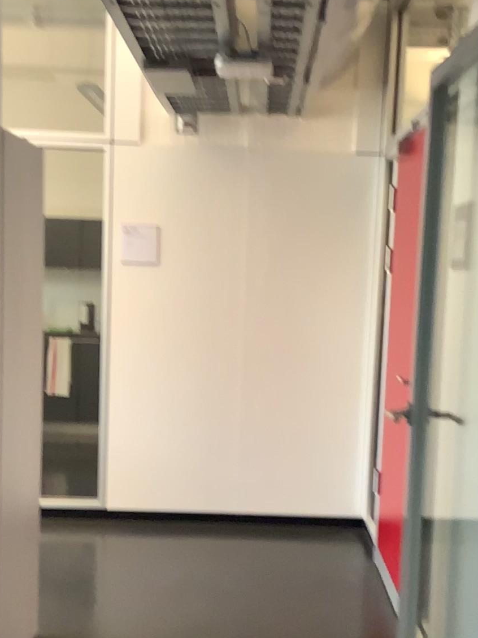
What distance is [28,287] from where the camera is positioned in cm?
329

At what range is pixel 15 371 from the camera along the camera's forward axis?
10.3ft

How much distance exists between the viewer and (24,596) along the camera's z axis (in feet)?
11.3

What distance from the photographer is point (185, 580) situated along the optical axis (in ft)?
13.9

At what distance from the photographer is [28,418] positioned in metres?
3.37

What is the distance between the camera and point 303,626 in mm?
3721

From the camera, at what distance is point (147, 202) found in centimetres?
506

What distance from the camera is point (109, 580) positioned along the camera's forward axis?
4.18 meters

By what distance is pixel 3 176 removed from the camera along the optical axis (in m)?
2.99
